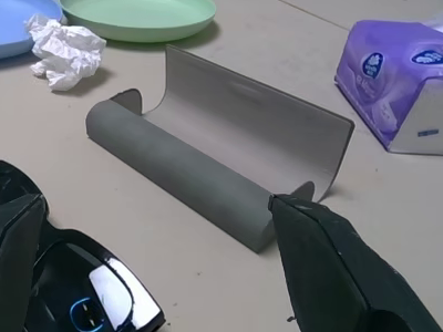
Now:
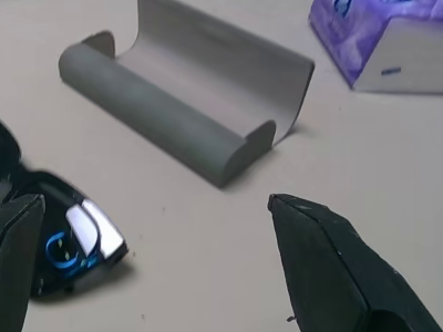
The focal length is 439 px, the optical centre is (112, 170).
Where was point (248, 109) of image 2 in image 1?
[284, 169]
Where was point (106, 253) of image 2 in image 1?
[140, 324]
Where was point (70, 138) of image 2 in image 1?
[97, 196]
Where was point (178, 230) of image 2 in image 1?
[216, 299]
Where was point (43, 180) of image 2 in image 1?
[71, 241]
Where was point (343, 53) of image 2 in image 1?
[376, 114]
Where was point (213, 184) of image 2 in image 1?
[250, 249]
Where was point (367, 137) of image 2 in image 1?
[410, 201]
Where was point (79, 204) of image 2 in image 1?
[107, 265]
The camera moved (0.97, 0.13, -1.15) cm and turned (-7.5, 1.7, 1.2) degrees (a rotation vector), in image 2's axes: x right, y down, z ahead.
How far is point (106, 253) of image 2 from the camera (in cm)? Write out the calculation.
In image 1: (140, 324)
Lens distortion: small
Without the rotation = (140, 324) rotated by (7.5, -1.7, -1.2) degrees = (129, 261)
Parallax in x = 129 - 106 = 23 px
Pixels from centre = 129 - 112 = 17 px
Depth = (focal length * move right - pixels from centre * move ahead) / parallax = (439 * 0.97 - 17 * (-1.15)) / 23 = (425.83 - (-19.55)) / 23 = 445.38 / 23 = 19.4 cm
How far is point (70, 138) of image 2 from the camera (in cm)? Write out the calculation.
In image 1: (97, 196)
Lens distortion: small
Without the rotation = (97, 196) rotated by (7.5, -1.7, -1.2) degrees = (84, 139)
Parallax in x = 84 - 70 = 14 px
Pixels from centre = 84 - 112 = -28 px
Depth = (focal length * move right - pixels from centre * move ahead) / parallax = (439 * 0.97 - (-28) * (-1.15)) / 14 = (425.83 - 32.2) / 14 = 393.63 / 14 = 28.1 cm
